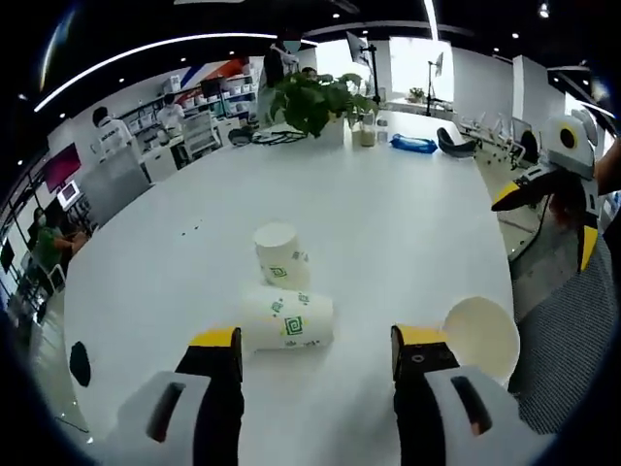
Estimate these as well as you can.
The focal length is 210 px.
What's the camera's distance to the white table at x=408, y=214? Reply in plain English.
The camera is separated from the white table at x=408, y=214 by 0.365 metres.
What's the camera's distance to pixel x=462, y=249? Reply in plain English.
The camera is separated from pixel x=462, y=249 by 0.280 metres.
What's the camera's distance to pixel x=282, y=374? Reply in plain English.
The camera is separated from pixel x=282, y=374 by 0.178 metres.
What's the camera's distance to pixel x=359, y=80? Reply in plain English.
The camera is separated from pixel x=359, y=80 by 0.569 metres.
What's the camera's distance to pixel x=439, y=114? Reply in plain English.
The camera is separated from pixel x=439, y=114 by 2.337 metres.
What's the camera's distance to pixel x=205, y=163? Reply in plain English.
The camera is separated from pixel x=205, y=163 by 0.796 metres.
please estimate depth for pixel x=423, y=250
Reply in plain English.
From the viewpoint of this photo, pixel x=423, y=250 is 0.290 metres away.
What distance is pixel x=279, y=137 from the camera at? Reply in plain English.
The camera depth at pixel x=279, y=137 is 0.911 metres.
